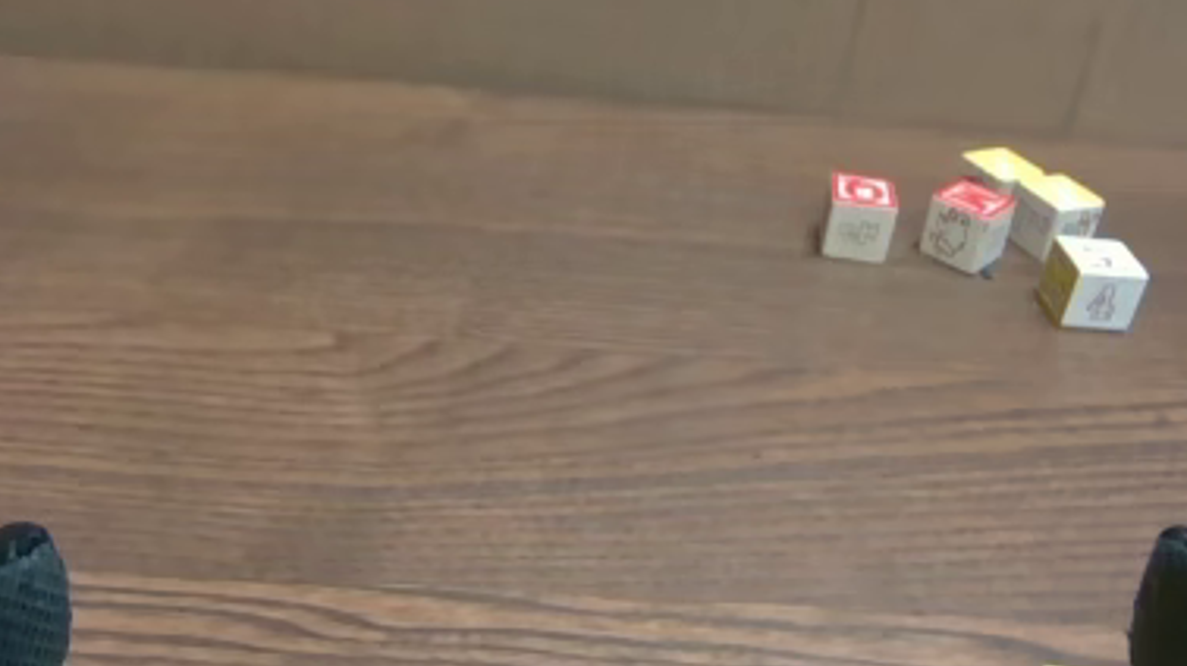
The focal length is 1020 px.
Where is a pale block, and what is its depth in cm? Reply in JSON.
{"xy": [968, 221], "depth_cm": 47.0}
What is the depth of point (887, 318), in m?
0.440
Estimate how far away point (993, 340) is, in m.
0.432
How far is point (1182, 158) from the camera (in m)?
0.617
